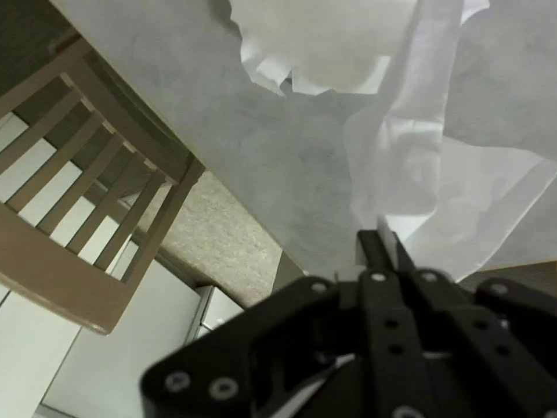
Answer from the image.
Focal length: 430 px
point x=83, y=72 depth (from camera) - 898 millimetres
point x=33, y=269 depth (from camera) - 769 millimetres
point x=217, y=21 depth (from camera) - 446 millimetres
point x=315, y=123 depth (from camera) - 509 millimetres
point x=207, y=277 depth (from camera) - 2506 millimetres
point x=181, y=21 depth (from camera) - 457 millimetres
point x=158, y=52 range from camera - 495 millimetres
